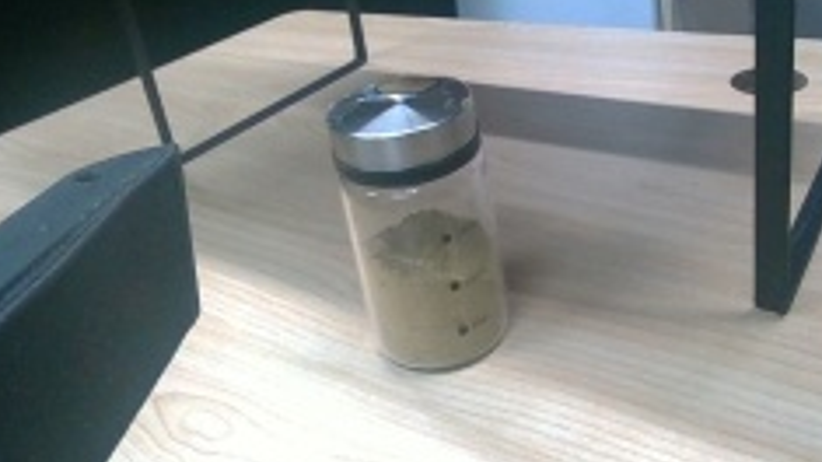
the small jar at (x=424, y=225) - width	6.9 cm.
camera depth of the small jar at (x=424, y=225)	36.2 cm.
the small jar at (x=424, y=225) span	15.2 cm.
